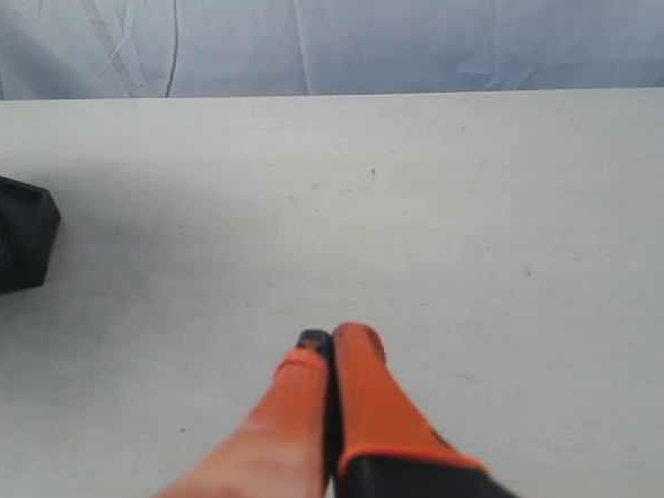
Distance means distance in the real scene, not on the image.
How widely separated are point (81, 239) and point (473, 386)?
34.7cm

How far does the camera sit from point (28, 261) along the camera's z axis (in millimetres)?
427

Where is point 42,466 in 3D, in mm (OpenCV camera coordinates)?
(-158, 118, 313)

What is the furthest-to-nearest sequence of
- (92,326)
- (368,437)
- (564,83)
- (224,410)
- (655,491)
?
(564,83)
(92,326)
(224,410)
(655,491)
(368,437)

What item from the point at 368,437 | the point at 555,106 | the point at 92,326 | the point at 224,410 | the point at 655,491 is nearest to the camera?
the point at 368,437

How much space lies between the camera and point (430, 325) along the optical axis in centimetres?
36.2

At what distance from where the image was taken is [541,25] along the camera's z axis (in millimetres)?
661

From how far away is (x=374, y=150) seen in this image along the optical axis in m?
0.56

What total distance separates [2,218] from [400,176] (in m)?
0.32

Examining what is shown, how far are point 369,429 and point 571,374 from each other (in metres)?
0.28

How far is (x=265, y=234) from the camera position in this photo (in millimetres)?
462

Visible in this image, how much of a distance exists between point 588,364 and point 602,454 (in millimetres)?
57

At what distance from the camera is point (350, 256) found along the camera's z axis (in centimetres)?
42.6

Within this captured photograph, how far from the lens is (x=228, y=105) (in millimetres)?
686

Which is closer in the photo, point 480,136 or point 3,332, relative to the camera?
point 3,332

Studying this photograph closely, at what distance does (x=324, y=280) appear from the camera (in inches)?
16.09

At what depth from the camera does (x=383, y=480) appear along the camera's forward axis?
0.217ft

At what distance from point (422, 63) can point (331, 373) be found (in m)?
0.69

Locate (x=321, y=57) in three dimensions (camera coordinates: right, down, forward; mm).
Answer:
(-15, -262, 749)

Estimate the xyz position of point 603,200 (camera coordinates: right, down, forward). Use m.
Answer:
(0.219, -0.039, 0.449)

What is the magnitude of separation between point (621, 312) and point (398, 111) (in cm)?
34.9

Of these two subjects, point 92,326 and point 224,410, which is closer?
point 224,410

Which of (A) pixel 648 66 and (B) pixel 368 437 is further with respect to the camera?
(A) pixel 648 66
